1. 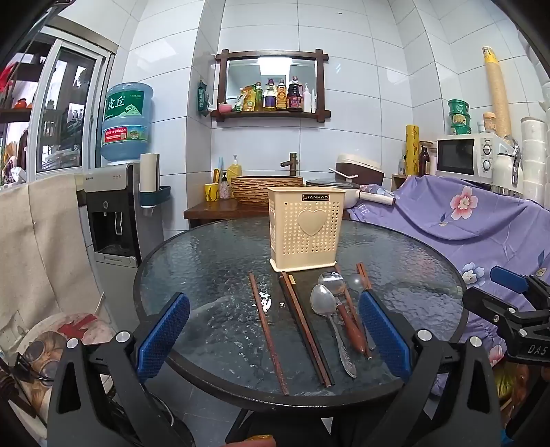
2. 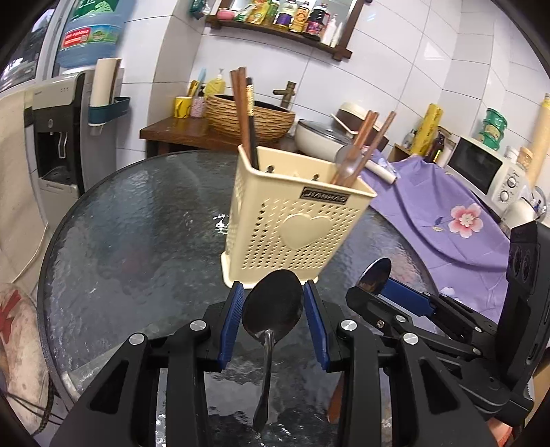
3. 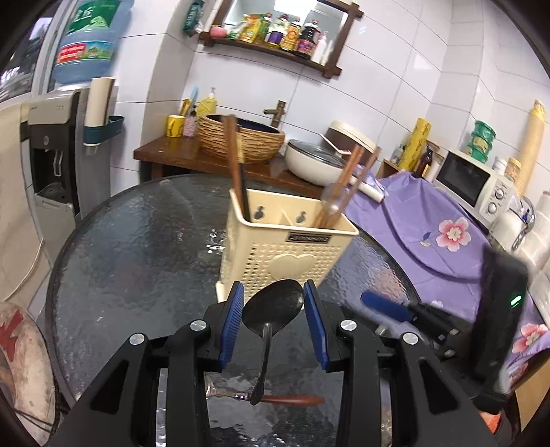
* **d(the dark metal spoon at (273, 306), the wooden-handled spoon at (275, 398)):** 16.9 centimetres
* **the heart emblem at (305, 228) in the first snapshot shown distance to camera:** 38.5 centimetres
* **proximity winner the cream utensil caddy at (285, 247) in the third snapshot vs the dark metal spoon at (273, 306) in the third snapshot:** the dark metal spoon
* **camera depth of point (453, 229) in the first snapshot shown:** 64.7 centimetres
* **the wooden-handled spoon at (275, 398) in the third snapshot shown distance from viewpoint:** 18.9 centimetres
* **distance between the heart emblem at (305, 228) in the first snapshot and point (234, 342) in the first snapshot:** 23.6 centimetres
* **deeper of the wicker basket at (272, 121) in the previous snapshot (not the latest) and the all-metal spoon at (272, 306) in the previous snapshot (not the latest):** the wicker basket
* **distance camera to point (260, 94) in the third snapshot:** 96.5 centimetres
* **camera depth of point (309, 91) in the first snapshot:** 119.1 centimetres
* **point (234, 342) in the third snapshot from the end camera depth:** 22.7 centimetres
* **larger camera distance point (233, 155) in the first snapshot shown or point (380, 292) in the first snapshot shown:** point (233, 155) in the first snapshot shown
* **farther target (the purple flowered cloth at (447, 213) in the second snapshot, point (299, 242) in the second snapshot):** the purple flowered cloth at (447, 213) in the second snapshot
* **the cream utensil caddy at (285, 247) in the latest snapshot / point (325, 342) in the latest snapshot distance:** 14.4 centimetres
